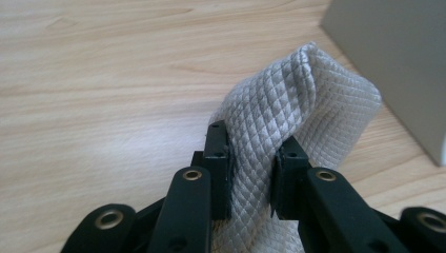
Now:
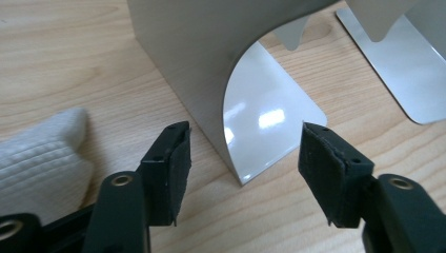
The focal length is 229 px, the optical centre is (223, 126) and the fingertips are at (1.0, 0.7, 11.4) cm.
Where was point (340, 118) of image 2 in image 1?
out of view
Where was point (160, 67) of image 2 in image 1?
[347, 54]
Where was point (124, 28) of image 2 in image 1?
[307, 16]
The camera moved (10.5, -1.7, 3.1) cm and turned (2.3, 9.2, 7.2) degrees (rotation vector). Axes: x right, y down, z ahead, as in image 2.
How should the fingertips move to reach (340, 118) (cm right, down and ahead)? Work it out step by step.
In image 1: out of view, so can't triangulate
Depth: about 16.8 cm
Right of the camera = (x - centre x) * depth / focal length = (340 - 223) * 16.8 / 229 = 8.6 cm
Down from the camera = (y - centre y) * depth / focal length = (118 - 126) * 16.8 / 229 = -0.6 cm
From the fingertips = (right, down, depth) - fingertips = (8.6, -0.6, 16.8) - (1.0, 0.7, 11.4) = (7.6, -1.3, 5.4) cm
Between the fingers? no
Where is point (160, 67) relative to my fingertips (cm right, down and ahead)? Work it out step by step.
In image 1: (347, 54)
Lens distortion: small
Without the rotation = (347, 54) rotated by (-2.3, -9.2, -7.2) degrees = (293, 57)
Parallax in x = 293 - 160 = 133 px
Pixels from centre = 293 - 223 = 70 px
Depth = (focal length * move right - pixels from centre * move ahead) / parallax = (229 * 10.5 - 70 * 3.1) / 133 = (2404.5 - 217) / 133 = 2187.5 / 133 = 16.4 cm
Right of the camera = (x - centre x) * depth / focal length = (160 - 223) * 16.4 / 229 = -4.5 cm
Down from the camera = (y - centre y) * depth / focal length = (67 - 126) * 16.4 / 229 = -4.2 cm
From the fingertips = (right, down, depth) - fingertips = (-4.5, -4.2, 16.4) - (1.0, 0.7, 11.4) = (-5.5, -4.9, 5.0) cm
Between the fingers? no
